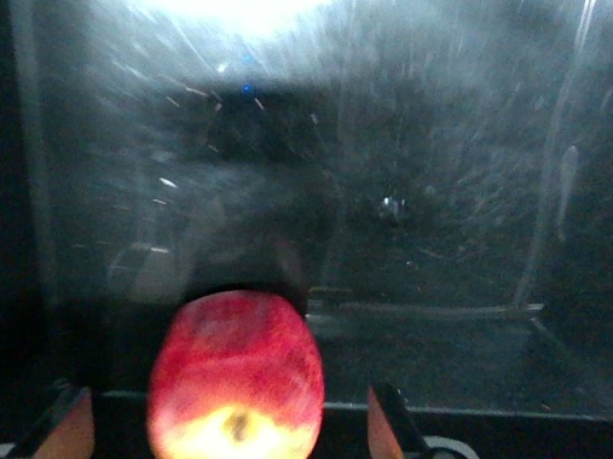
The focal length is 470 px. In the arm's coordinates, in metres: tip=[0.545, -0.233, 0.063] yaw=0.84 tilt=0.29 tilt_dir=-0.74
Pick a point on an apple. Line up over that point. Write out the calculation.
Apple: pixel (236, 410)
Spot straight below the gripper: (233, 387)
Offset right in the image ≈ 0.002 m
Offset up in the image ≈ -0.008 m
Image right, in the arm's axes = (cos(yaw), sin(yaw)) = (cos(0.84), sin(0.84)) = (0.667, 0.745)
Image up, in the arm's axes = (-sin(yaw), cos(yaw)) = (-0.745, 0.667)
Move = offset right × image right + offset up × image up = 0.002 × (0.667, 0.745) + (-0.008) × (-0.745, 0.667) = (0.007, -0.004) m
Goal = tip + move = (0.545, -0.233) + (0.007, -0.004) = (0.552, -0.237) m
Length of the move = √(0.007² + (-0.004)²) = 0.008 m
Lined up to begin with (within 0.02 m)? 0.008 < 0.02, so yes
